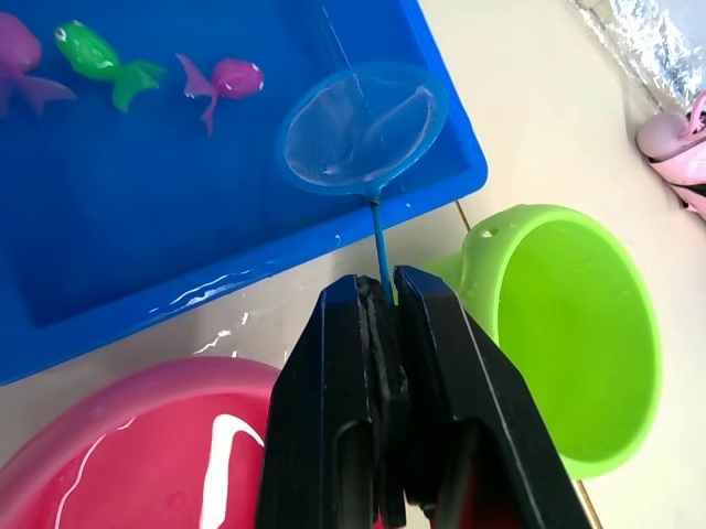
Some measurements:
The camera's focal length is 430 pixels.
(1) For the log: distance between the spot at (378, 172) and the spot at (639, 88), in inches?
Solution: ~16.4 inches
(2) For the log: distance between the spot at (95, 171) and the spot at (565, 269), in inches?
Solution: ~9.0 inches
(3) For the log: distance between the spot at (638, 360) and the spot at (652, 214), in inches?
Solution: ~10.8 inches
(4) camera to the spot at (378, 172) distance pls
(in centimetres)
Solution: ~16.0 centimetres
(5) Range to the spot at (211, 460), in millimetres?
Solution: ~174 millimetres
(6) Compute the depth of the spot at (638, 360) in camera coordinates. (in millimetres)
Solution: ~206 millimetres
